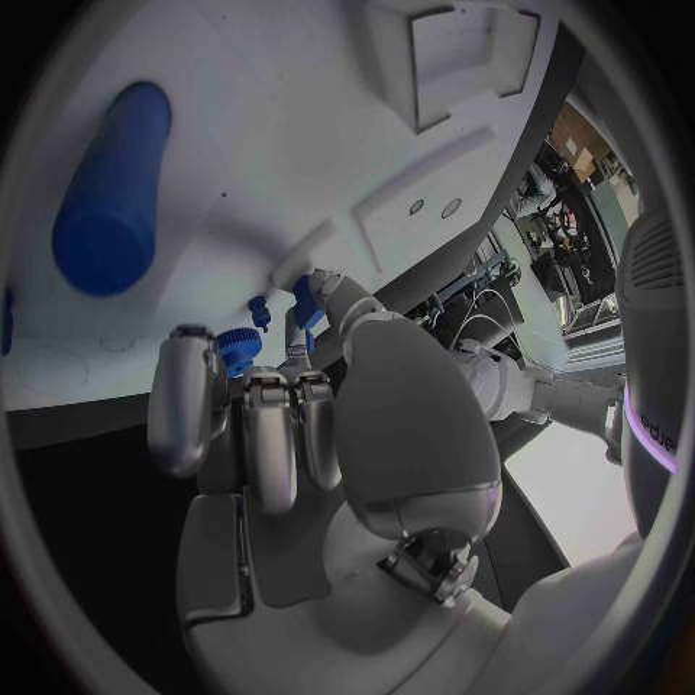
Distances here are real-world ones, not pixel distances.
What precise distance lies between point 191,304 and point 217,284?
20 millimetres

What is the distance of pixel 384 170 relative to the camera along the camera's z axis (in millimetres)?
90

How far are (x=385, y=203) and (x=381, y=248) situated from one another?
0.049 meters

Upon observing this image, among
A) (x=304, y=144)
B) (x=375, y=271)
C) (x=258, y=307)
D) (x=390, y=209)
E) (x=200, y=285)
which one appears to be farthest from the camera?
(x=375, y=271)

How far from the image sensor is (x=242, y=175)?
56 mm

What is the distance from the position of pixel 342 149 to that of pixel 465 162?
94mm

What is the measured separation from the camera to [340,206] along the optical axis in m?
0.101

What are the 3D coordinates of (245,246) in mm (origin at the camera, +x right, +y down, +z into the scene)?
(-51, -42, 89)

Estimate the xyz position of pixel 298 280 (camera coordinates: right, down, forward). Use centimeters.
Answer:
(-3.0, -3.7, 12.8)

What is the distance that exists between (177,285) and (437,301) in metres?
1.397

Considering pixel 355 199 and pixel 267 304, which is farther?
pixel 267 304

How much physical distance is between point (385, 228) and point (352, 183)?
48mm

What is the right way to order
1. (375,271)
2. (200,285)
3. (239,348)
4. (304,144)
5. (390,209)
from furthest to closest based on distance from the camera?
(375,271)
(239,348)
(390,209)
(200,285)
(304,144)

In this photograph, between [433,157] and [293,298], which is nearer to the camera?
[433,157]

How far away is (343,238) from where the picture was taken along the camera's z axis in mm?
126

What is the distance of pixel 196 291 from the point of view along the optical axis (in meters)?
0.090

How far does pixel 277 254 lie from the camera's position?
109mm

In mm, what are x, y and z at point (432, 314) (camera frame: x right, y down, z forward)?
(685, -196, 1386)

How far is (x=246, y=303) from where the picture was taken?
133 mm

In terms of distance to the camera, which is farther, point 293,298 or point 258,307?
point 293,298

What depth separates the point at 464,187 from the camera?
0.396ft

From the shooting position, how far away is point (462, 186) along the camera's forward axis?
0.386 ft

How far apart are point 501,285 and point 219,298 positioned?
1733mm
